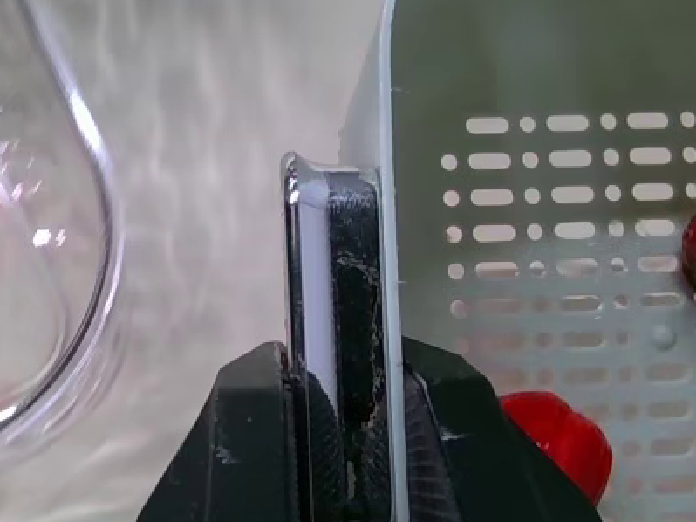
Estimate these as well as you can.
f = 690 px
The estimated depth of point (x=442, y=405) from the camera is 7 centimeters.
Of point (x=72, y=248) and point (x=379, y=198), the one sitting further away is point (x=72, y=248).
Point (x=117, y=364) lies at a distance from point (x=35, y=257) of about 4 centimeters.
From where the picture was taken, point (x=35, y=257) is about 17 centimeters away.
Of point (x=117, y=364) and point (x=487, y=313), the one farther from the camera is point (x=117, y=364).
